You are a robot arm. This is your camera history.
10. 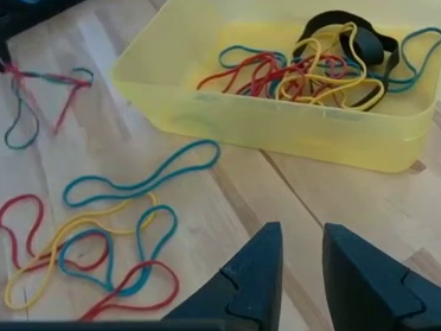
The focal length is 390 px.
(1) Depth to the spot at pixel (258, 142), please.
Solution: 30.8 cm, roughly.
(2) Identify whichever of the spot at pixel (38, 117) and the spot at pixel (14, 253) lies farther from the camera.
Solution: The farther one is the spot at pixel (38, 117).
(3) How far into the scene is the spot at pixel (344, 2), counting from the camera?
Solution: I'd say 36.6 cm.
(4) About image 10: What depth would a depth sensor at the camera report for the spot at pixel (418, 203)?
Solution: Its depth is about 24.3 cm.
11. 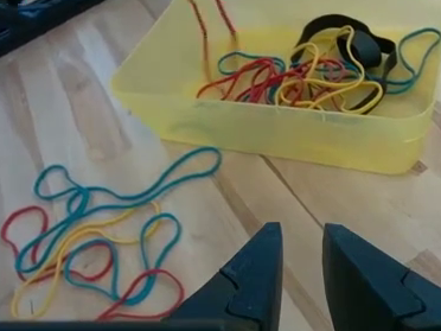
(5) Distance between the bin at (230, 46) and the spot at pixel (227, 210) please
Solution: My estimate is 20.5 cm.
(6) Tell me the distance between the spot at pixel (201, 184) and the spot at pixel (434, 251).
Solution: roughly 18.2 cm
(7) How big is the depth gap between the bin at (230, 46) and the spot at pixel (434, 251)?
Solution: Approximately 20.1 cm.
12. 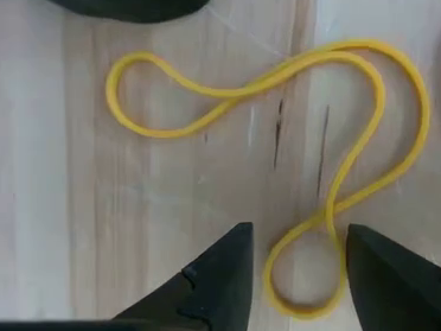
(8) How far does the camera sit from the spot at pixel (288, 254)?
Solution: Around 11.7 cm.
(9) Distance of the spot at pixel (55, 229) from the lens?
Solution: Approximately 13.8 cm.
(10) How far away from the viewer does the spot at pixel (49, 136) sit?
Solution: 13.3 cm.
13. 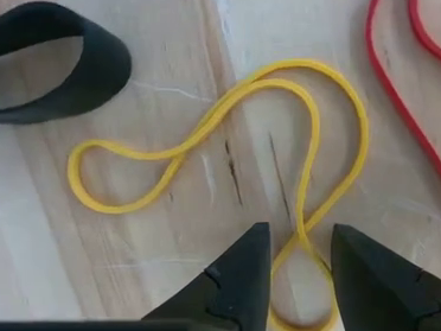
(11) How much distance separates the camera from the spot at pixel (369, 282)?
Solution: Roughly 7.4 cm from the viewpoint.
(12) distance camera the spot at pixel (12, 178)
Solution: I'd estimate 13.5 cm.
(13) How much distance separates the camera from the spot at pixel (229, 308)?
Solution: It's 6.1 cm away.
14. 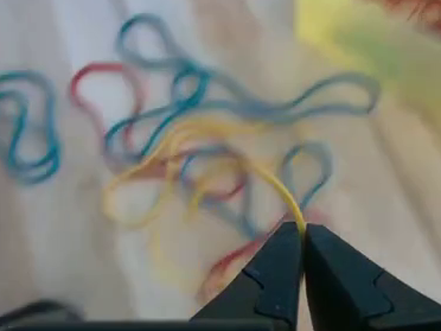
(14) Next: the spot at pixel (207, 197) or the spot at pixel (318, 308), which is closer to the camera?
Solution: Closer: the spot at pixel (318, 308)
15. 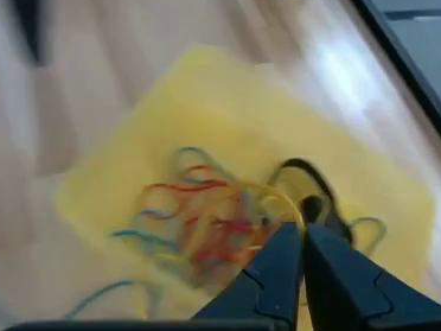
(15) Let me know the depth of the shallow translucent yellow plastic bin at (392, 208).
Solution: Somewhere near 38.7 cm.
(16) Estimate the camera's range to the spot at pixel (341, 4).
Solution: Maybe 53.9 cm.
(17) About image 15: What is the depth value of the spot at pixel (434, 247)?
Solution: Close to 37.8 cm.
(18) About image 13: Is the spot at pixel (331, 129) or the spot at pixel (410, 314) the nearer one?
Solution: That's the spot at pixel (410, 314).
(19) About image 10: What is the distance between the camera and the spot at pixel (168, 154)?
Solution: Estimated at 34.9 cm.
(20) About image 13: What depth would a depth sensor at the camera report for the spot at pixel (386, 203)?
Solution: Roughly 10.6 cm.
